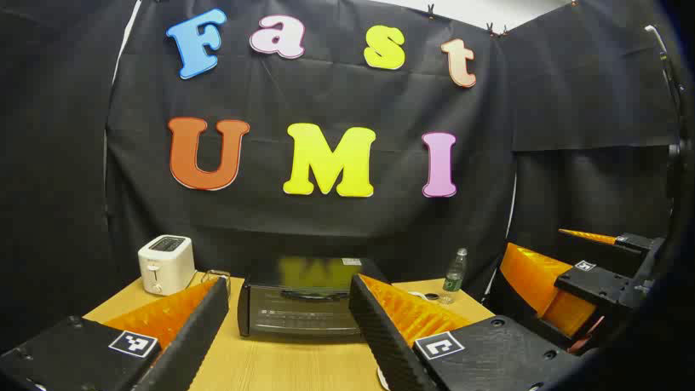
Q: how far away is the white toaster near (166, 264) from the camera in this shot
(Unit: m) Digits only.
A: 0.558
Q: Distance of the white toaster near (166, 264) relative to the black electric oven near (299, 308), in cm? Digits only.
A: 36.6
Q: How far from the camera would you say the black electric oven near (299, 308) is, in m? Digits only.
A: 0.491
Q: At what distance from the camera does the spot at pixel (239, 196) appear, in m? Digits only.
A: 0.875
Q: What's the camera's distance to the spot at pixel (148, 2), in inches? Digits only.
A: 26.0
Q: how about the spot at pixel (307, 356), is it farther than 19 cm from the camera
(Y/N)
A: Y
